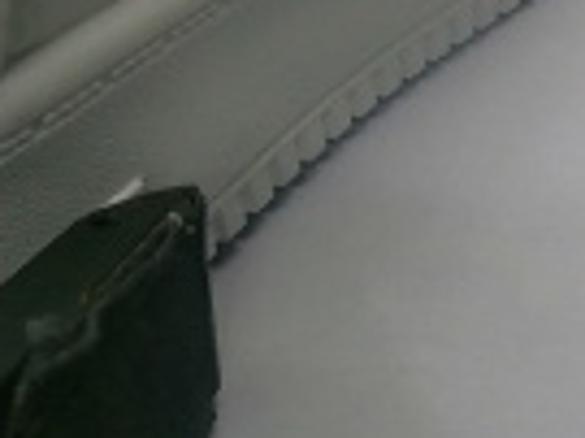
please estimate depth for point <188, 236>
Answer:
Point <188, 236> sits about 0.085 m away.
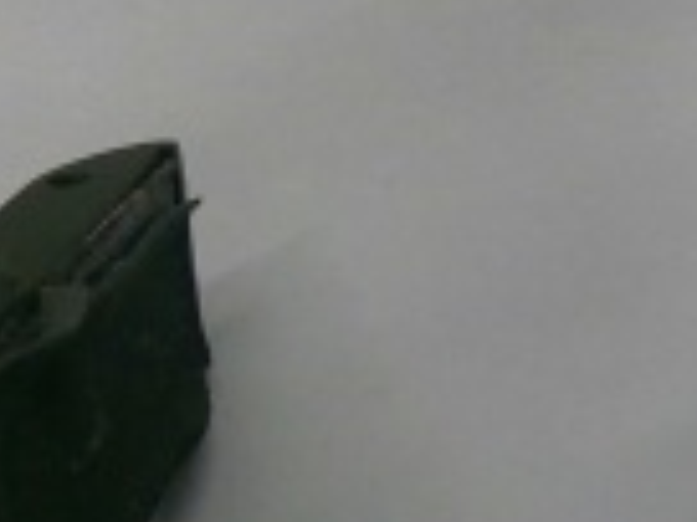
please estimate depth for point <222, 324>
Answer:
Point <222, 324> sits about 0.112 m away.
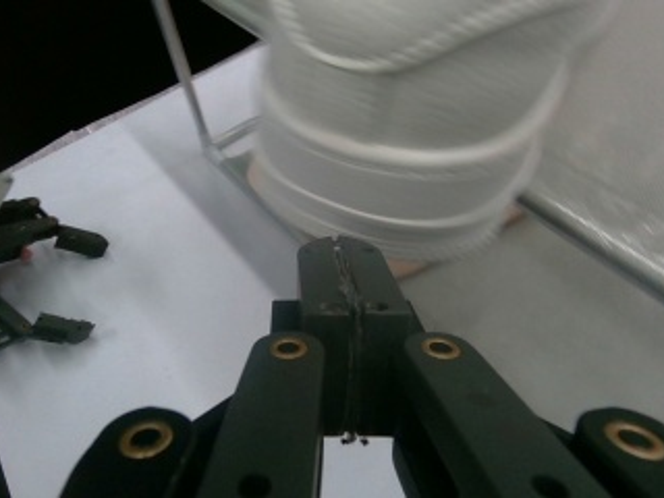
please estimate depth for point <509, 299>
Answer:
Point <509, 299> sits about 0.343 m away.
